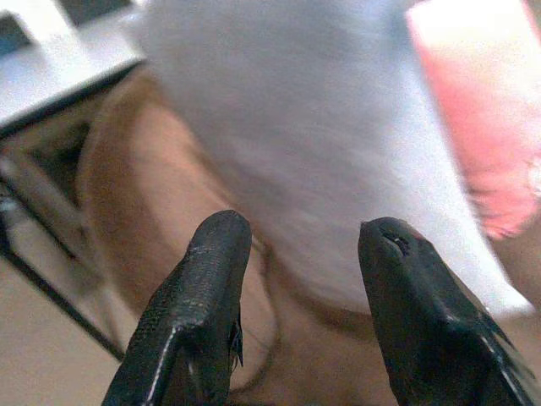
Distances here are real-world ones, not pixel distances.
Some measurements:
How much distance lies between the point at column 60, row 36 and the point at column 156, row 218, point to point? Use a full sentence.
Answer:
Going straight from the point at column 60, row 36 to the point at column 156, row 218 covers 32 in.
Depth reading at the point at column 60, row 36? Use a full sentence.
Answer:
Along the camera's viewing axis, the point at column 60, row 36 is 37 in out.
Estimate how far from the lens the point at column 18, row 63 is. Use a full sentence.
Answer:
From the viewpoint of this photo, the point at column 18, row 63 is 33 in away.
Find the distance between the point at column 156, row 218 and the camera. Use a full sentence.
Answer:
The point at column 156, row 218 sits 17 in from the camera.
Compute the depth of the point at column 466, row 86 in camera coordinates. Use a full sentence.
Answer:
In this image, the depth of the point at column 466, row 86 is roughly 18 in.
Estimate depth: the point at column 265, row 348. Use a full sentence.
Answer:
The point at column 265, row 348 lies at roughly 21 in from the camera.
